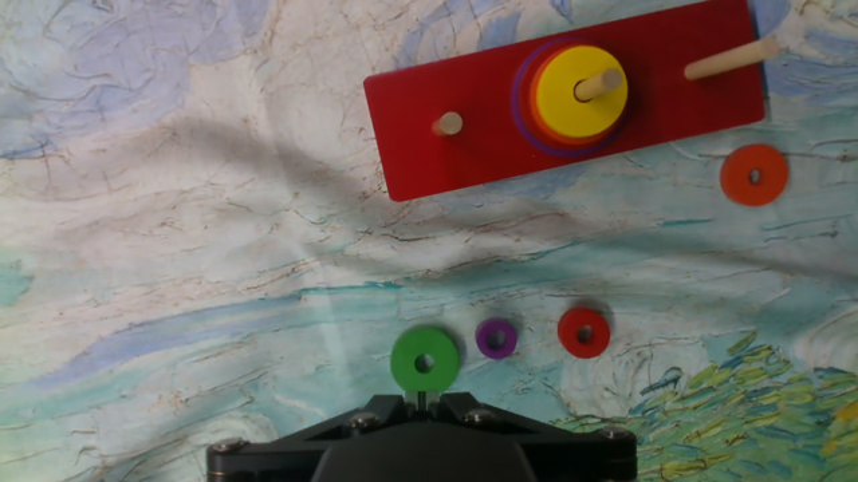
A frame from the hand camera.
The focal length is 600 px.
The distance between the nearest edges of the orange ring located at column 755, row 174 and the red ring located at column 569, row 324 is 84 mm.
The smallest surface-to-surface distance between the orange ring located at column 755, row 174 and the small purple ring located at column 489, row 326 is 121 mm.
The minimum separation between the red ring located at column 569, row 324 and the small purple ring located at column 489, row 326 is 21 mm.
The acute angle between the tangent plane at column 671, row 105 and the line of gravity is 89°.
